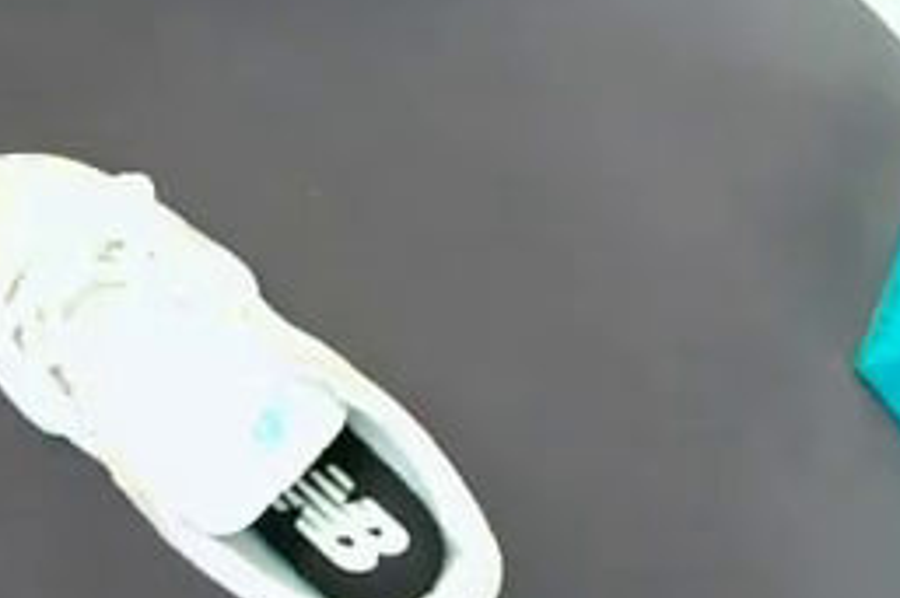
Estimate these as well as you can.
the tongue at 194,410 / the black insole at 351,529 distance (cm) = 9.2
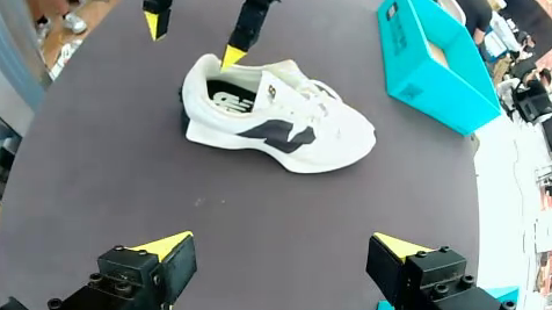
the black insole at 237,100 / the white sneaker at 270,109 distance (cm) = 7.7
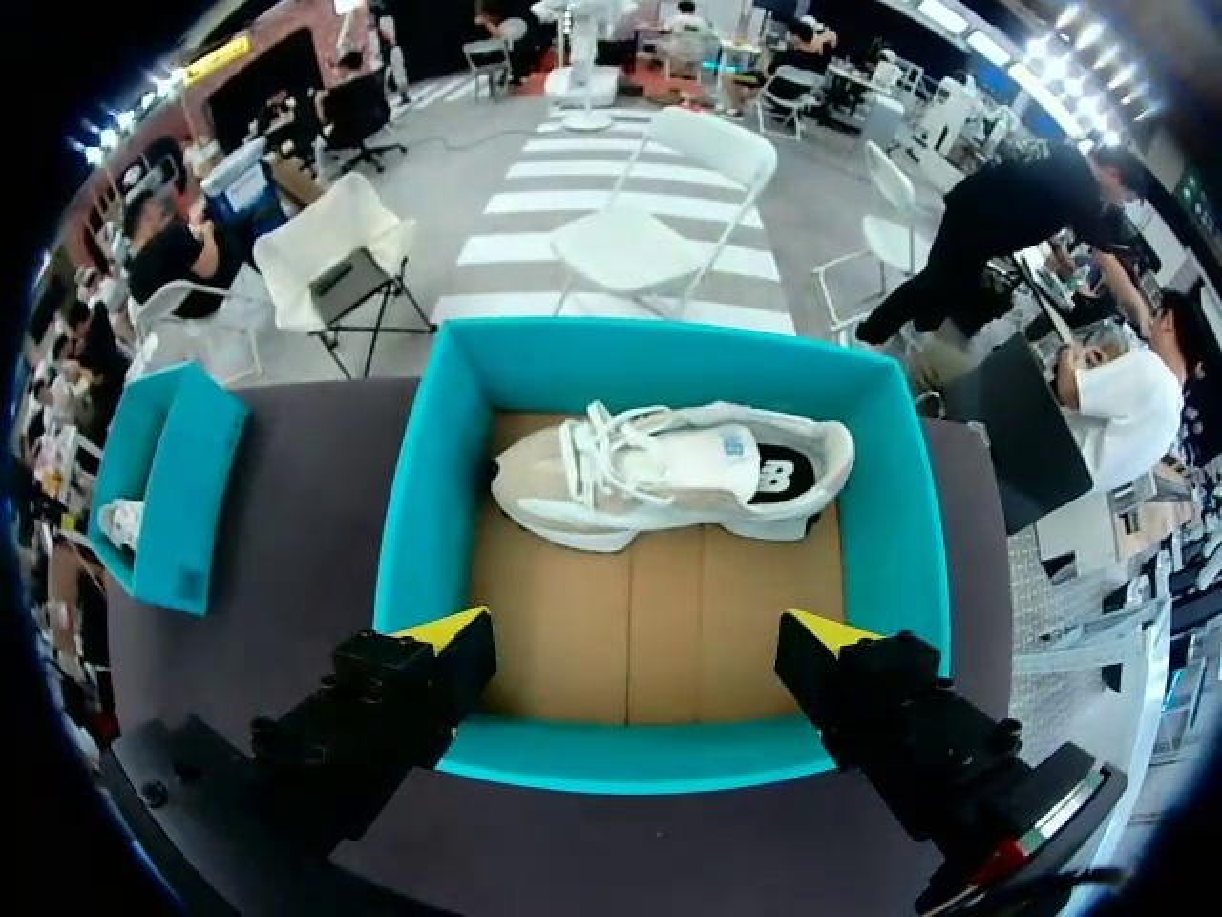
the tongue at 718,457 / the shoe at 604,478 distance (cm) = 8.2
